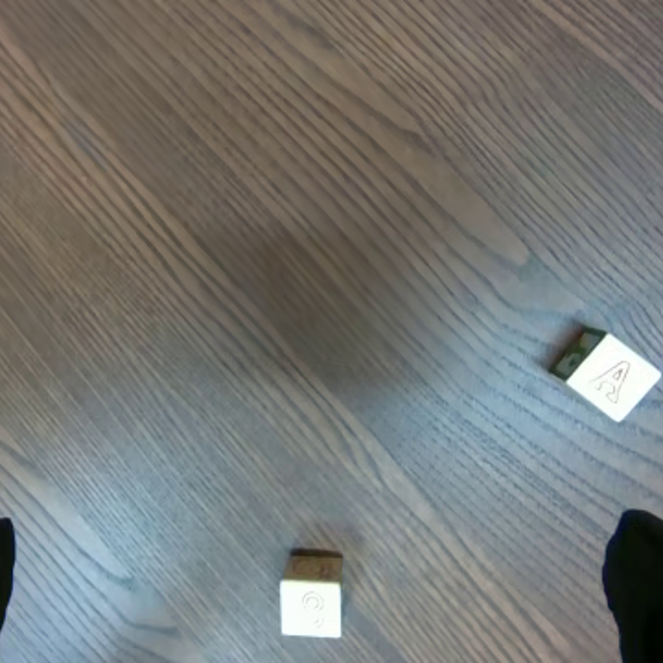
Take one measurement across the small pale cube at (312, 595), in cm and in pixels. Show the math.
Real size ≈ 3.0 cm
Edge pixels: (280, 595), (339, 595)
Size in the image = 339 - 280 = 59 px
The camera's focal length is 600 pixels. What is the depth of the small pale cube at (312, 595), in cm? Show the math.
Depth = focal length × real size / size in the image = 600 × 3.0 / 59 = 30.5 cm
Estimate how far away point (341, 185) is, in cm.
31.3
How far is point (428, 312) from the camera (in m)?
0.312
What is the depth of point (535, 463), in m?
0.311
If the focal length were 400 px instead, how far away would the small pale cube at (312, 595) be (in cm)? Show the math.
Depth = focal length × real size / size in the image = 400 × 3.0 / 59 = 20.3 cm
